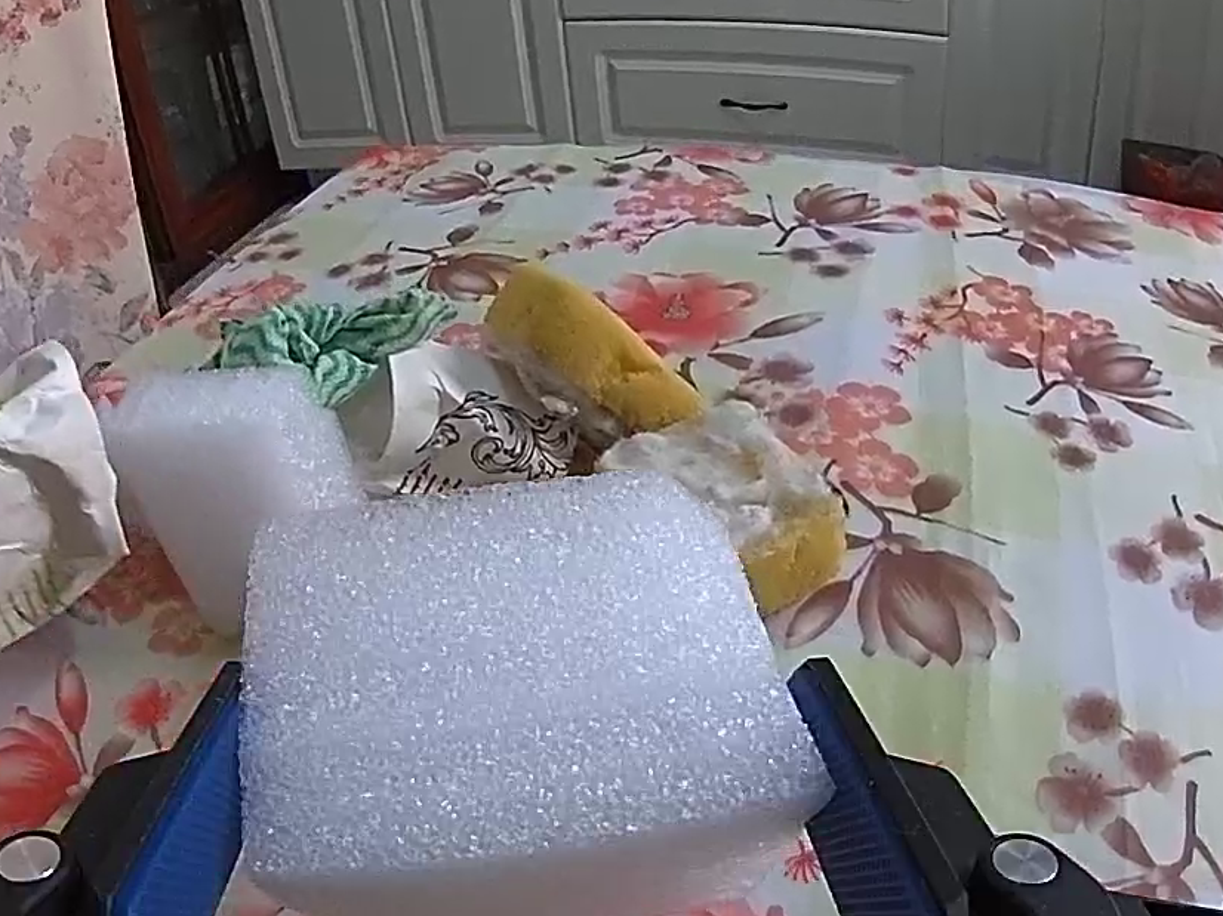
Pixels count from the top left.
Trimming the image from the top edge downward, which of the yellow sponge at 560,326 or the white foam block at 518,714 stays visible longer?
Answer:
the white foam block
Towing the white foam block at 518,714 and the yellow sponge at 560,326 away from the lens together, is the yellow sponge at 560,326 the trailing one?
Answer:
no
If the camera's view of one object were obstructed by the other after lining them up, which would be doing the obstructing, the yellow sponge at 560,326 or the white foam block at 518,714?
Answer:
the white foam block
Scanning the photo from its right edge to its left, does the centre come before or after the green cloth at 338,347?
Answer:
before
